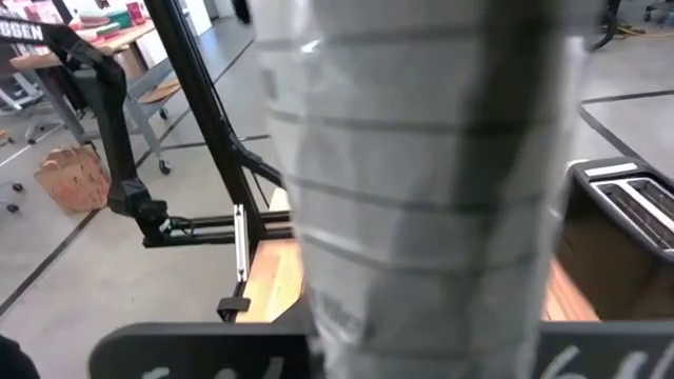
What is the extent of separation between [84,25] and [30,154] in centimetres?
176.6

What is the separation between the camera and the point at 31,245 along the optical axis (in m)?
2.317

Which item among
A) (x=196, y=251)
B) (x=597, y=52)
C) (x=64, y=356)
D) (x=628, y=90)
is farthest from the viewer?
(x=597, y=52)

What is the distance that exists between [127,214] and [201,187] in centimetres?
187.7

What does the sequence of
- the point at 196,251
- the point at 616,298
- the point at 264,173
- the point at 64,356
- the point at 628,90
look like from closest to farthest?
the point at 616,298
the point at 264,173
the point at 64,356
the point at 196,251
the point at 628,90

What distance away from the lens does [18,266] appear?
2159 mm

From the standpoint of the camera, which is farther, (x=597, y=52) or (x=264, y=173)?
(x=597, y=52)

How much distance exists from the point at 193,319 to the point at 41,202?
6.911ft

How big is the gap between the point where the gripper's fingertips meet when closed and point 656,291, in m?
0.520

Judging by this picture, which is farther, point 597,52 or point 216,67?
point 216,67

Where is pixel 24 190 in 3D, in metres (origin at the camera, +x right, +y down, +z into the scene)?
(-2.703, -0.021, 2.962)

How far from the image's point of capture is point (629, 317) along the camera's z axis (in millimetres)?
469

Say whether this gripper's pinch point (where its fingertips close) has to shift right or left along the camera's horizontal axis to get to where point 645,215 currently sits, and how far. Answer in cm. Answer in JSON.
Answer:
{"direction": "right", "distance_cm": 41.4}

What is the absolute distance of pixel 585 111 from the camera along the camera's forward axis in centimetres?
265.4

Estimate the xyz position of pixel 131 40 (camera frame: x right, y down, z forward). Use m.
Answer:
(-1.502, -1.123, 2.509)

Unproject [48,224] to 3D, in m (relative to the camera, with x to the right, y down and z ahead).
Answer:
(-2.105, 0.239, 2.502)

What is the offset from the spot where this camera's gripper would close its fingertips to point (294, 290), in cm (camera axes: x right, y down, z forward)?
(-8.7, 16.7, 54.0)

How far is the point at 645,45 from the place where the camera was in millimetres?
3432

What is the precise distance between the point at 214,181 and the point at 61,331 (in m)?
1.251

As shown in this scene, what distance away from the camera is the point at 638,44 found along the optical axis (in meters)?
3.478

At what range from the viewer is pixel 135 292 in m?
1.844

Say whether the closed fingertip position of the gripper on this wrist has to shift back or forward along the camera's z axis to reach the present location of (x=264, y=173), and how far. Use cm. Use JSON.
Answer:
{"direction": "forward", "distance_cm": 54.3}

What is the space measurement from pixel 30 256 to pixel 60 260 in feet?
0.881

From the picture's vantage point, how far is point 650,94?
269.3 cm

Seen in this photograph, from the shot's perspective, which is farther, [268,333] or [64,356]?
[64,356]

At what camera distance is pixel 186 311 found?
169.5 cm

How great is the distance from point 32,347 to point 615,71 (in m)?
4.673
